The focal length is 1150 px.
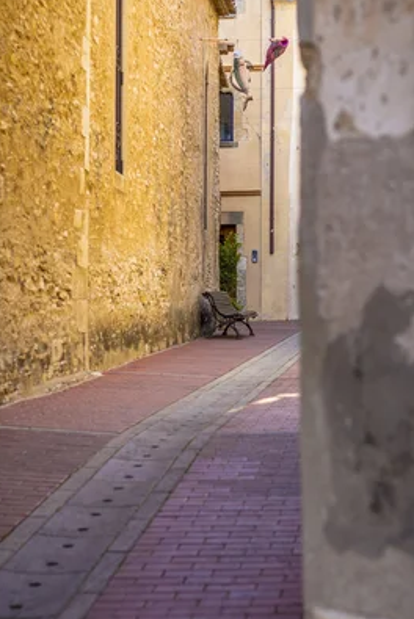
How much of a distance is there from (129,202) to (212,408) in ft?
19.2

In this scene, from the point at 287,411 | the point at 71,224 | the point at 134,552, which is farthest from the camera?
the point at 71,224

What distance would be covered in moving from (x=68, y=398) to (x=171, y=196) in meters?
9.04

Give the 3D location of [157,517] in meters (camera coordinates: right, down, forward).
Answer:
(-0.24, 1.03, 5.66)

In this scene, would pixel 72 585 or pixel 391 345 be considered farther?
pixel 72 585

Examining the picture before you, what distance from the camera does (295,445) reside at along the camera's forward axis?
302 inches

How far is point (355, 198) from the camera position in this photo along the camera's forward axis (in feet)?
8.88

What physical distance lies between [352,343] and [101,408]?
277 inches

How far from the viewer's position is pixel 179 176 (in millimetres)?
19745

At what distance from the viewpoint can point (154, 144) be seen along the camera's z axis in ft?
56.4

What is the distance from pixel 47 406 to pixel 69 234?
8.66ft

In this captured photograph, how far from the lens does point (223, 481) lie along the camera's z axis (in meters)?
6.50

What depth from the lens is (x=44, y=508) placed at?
5.87 m

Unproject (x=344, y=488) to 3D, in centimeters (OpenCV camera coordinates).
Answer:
(33, 42, 273)

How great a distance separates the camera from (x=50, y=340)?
36.0 ft

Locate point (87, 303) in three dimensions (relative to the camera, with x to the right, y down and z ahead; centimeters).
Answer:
(-129, -7, 1240)

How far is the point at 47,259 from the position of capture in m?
10.8

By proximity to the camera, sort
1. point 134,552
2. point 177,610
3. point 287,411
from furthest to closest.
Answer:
point 287,411 → point 134,552 → point 177,610

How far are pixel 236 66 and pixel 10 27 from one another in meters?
17.9

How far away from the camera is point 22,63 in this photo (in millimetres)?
9964

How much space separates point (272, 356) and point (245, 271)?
15034 millimetres

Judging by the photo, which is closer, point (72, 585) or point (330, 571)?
point (330, 571)

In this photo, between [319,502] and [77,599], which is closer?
[319,502]
